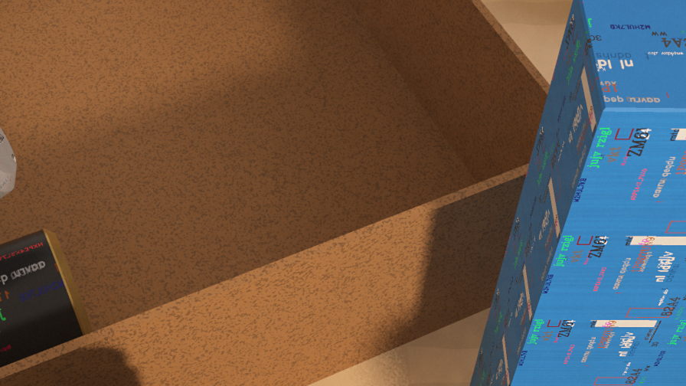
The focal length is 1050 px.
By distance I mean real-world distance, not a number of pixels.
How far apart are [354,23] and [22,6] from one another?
0.227 meters

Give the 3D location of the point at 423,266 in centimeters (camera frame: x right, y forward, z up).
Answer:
(3.9, 51.2, -3.6)

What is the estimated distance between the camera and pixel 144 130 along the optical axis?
2.142ft

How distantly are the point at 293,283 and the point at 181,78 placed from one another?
0.255 metres

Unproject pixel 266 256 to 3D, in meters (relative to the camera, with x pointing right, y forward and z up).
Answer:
(-0.043, 0.598, -0.036)

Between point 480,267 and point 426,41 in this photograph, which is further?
point 426,41

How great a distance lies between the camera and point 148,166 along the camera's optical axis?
63.6 cm

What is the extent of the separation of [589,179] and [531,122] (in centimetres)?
23.1

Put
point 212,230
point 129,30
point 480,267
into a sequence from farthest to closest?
point 129,30, point 212,230, point 480,267

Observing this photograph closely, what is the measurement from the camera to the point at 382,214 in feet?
2.030

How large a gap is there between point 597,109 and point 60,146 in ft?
1.387

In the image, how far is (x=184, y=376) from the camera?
0.486 meters

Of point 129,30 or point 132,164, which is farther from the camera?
point 129,30

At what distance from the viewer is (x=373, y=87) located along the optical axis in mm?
680

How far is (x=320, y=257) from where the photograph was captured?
0.462m

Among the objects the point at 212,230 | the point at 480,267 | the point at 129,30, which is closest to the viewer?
the point at 480,267

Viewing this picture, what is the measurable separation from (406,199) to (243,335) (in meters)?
0.177

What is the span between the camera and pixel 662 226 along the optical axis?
1.110 ft

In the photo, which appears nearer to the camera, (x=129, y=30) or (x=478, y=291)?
(x=478, y=291)

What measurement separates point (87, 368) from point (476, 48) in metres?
0.271

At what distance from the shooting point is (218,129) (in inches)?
25.78

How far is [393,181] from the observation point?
24.95 inches

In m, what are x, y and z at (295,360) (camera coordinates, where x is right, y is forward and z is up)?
(-0.024, 0.525, -0.084)
